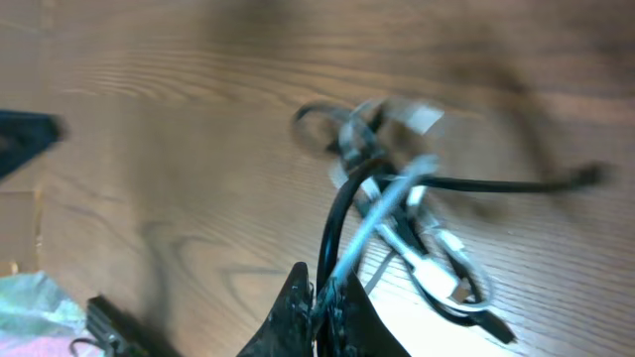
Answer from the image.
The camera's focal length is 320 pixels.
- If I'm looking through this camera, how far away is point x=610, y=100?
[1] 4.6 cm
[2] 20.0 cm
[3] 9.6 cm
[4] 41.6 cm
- [2]
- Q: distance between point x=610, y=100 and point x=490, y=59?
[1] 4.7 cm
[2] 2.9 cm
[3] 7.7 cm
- [3]
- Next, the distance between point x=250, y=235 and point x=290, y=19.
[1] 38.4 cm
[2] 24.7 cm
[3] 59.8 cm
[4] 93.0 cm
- [2]
